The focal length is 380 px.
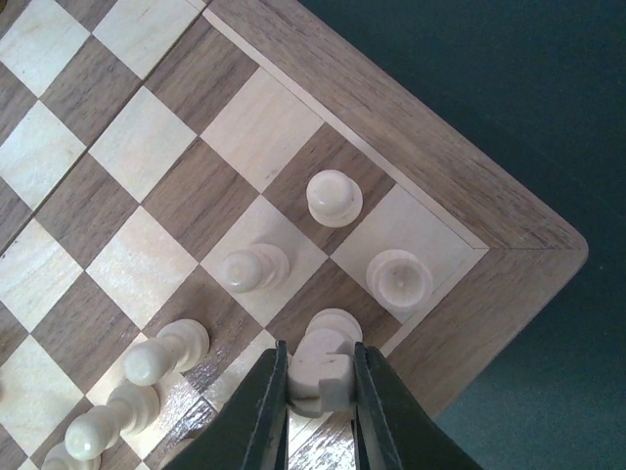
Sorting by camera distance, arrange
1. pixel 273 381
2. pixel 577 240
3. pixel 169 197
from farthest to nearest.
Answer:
pixel 169 197 > pixel 577 240 > pixel 273 381

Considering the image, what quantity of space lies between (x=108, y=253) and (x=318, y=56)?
0.315 ft

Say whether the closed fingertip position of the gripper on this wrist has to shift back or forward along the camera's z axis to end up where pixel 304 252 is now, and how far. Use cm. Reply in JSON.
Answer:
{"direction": "forward", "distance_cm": 2.4}

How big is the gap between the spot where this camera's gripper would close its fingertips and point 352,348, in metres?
0.010

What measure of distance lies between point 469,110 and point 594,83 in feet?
0.138

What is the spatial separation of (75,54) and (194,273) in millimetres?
92

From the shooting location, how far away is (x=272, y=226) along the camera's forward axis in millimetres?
122

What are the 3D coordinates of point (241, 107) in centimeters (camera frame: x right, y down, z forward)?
(-2.2, -4.2, 12.5)

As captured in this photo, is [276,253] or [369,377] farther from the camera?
[276,253]

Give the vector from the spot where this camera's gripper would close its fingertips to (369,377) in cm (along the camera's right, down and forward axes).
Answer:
(0.9, -0.6, -2.2)

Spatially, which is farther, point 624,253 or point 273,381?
point 624,253

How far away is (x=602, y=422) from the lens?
0.410 ft

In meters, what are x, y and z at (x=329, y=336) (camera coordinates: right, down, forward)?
(0.005, 0.025, 0.097)

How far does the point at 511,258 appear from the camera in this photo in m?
0.110

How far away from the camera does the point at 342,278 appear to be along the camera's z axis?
4.62 inches

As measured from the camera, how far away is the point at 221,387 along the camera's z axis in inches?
4.79

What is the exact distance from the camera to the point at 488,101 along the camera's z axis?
136mm

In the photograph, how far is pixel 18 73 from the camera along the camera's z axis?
0.462 ft

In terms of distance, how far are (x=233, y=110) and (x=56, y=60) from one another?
2.84 inches

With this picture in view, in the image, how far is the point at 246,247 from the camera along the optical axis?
123mm

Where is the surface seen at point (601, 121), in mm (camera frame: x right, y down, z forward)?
(100, -39, 130)

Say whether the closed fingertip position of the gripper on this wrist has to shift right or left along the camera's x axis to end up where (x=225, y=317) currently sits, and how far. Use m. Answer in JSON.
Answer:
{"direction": "left", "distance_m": 0.030}

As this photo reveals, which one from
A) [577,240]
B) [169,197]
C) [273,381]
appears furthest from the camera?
[169,197]

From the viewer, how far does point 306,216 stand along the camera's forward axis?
120 mm

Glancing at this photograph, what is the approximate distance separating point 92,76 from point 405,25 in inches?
4.56

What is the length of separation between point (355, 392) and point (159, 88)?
4.51 inches

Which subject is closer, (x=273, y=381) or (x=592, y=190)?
(x=273, y=381)
